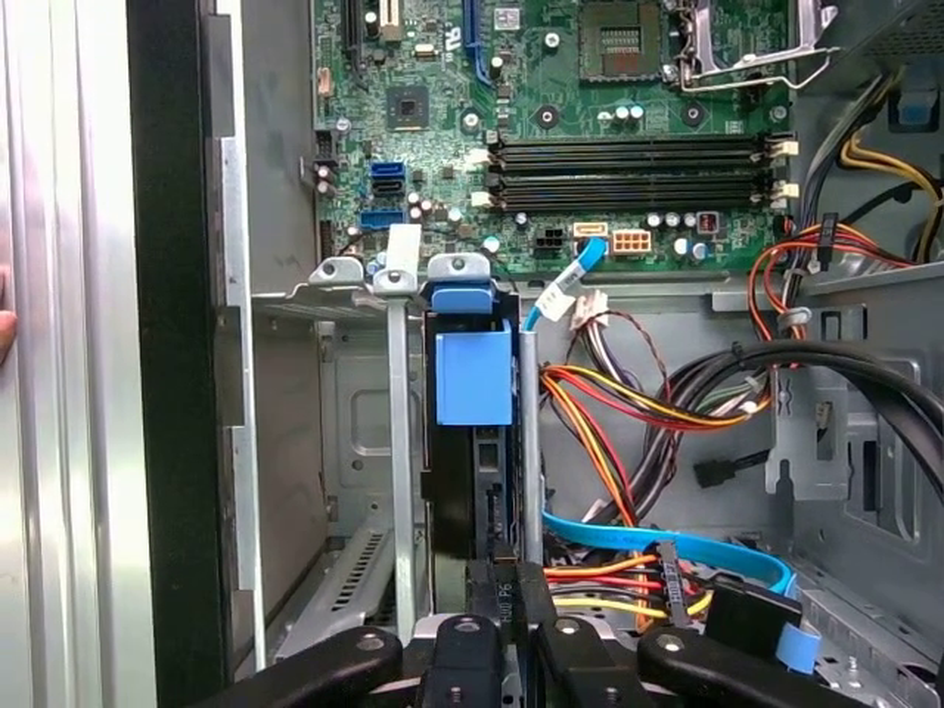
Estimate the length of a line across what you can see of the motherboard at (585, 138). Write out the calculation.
Actual size: about 22.8 cm
Endpoints: (316, 138), (775, 138)
Apparent size = 775 - 316 = 459 px
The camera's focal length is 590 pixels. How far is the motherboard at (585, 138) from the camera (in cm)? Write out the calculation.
Distance from the camera = focal length * actual size / apparent size = 590 * 22.8 / 459 = 29.3 cm
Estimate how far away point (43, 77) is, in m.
0.321
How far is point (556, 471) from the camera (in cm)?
31.9
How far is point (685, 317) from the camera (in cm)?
31.3
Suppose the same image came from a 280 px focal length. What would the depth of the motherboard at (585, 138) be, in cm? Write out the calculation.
Distance from the camera = focal length * actual size / apparent size = 280 * 22.8 / 459 = 13.9 cm
